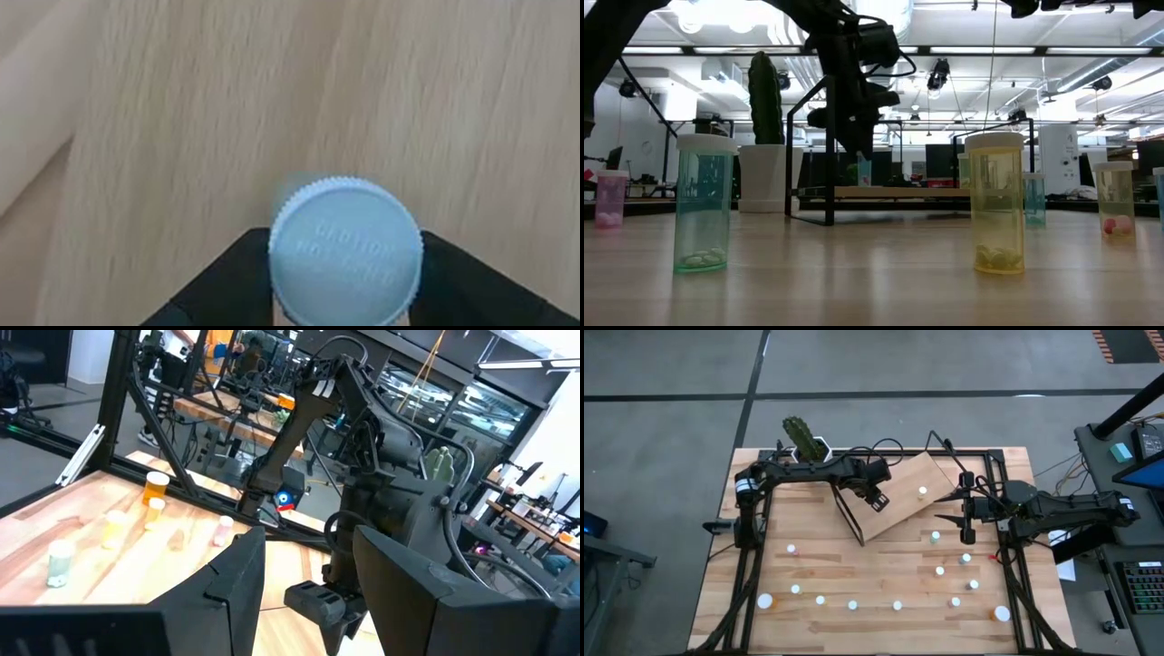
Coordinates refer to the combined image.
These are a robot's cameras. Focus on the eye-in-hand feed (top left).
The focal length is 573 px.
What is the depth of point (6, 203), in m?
0.20
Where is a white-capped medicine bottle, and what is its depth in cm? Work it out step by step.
Location: (344, 258)
Edge pixels: (270, 258), (422, 258)
Size in pixels = 422 - 270 = 152 px
True size ~ 2.5 cm
Distance from the camera = focal length * true size / size in pixels = 573 * 2.5 / 152 = 9.4 cm
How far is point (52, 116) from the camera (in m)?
0.20
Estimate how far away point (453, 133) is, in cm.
15.9
